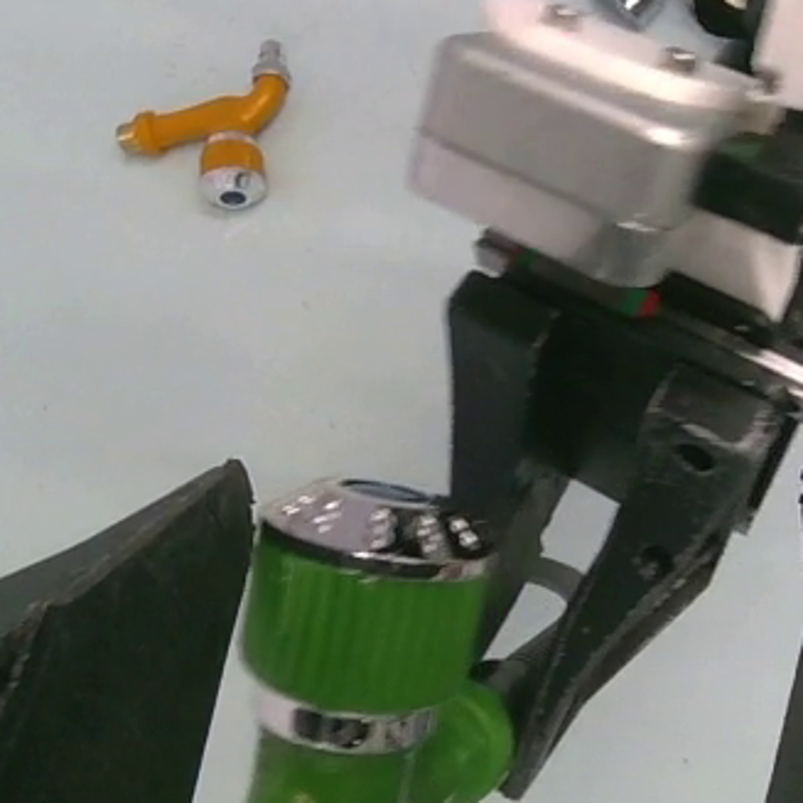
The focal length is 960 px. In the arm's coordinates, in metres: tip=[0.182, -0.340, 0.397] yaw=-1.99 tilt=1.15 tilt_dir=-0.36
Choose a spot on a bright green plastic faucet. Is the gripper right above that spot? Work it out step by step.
Bright green plastic faucet: at (381, 740)
Going straight down, the gripper lands at: (648, 587)
Error right in the image ≈ -0.024 m
Error up in the image ≈ -0.037 m
Image right, in the arm's axes = (cos(yaw), sin(yaw)) = (cos(-1.99), sin(-1.99)) = (-0.407, -0.913)
Image up, in the arm's axes = (-sin(yaw), cos(yaw)) = (0.913, -0.407)
Move = error right × image right + error up × image up = -0.024 × (-0.407, -0.913) + (-0.037) × (0.913, -0.407) = (-0.024, 0.037) m
Target = tip + move = (0.182, -0.340) + (-0.024, 0.037) = (0.158, -0.303) m
Distance to move = √((-0.024)² + 0.037²) = 0.044 m
Lined up (within 0.02 m)? 0.044 ≥ 0.02, so no
